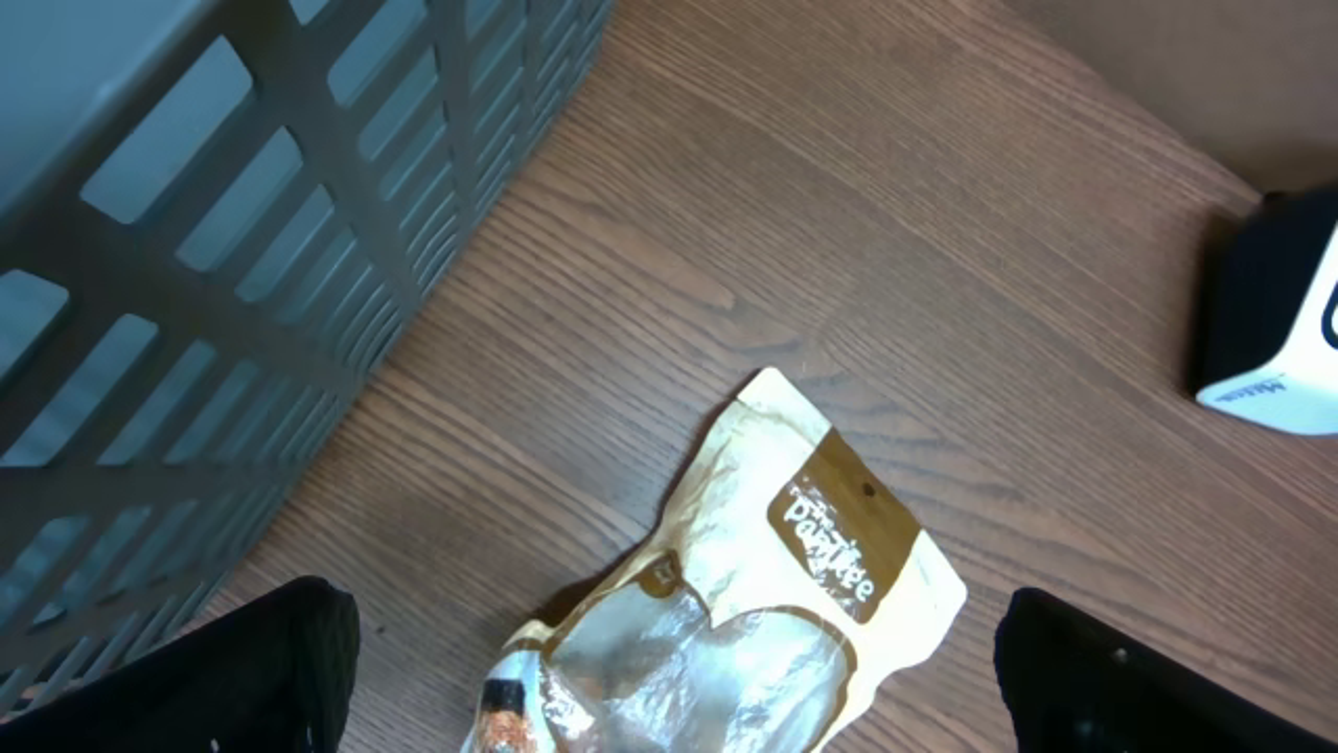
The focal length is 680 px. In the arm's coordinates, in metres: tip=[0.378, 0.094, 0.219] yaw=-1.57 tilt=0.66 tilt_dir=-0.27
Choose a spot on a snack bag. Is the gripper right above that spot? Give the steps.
Snack bag: at (787, 595)
Spot straight below the gripper: (568, 535)
Error right in the picture ≈ 0.092 m
Error up in the picture ≈ -0.024 m
Picture right, in the arm's axes = (cos(yaw), sin(yaw)) = (cos(-1.57), sin(-1.57)) = (0.001, -1.000)
Picture up, in the arm's axes = (-sin(yaw), cos(yaw)) = (1.000, 0.001)
Move = error right * picture right + error up * picture up = 0.092 * (0.001, -1.000) + (-0.024) * (1.000, 0.001) = (-0.024, -0.092) m
Goal = tip + move = (0.378, 0.094) + (-0.024, -0.092) = (0.354, 0.002) m
Length of the move = sqrt((-0.024)^2 + (-0.092)^2) = 0.095 m
Lined up (within 0.02 m)? 0.095 >= 0.02, so no
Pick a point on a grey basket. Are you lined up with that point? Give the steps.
Grey basket: at (258, 174)
Spot straight below the gripper: (568, 535)
Error right in the picture ≈ -0.066 m
Error up in the picture ≈ 0.067 m
Picture right, in the arm's axes = (cos(yaw), sin(yaw)) = (cos(-1.57), sin(-1.57)) = (0.001, -1.000)
Picture up, in the arm's axes = (-sin(yaw), cos(yaw)) = (1.000, 0.001)
Move = error right * picture right + error up * picture up = -0.066 * (0.001, -1.000) + 0.067 * (1.000, 0.001) = (0.067, 0.066) m
Goal = tip + move = (0.378, 0.094) + (0.067, 0.066) = (0.445, 0.160) m
Length of the move = sqrt(0.067^2 + 0.066^2) = 0.094 m
Lined up (within 0.02 m)? 0.094 >= 0.02, so no
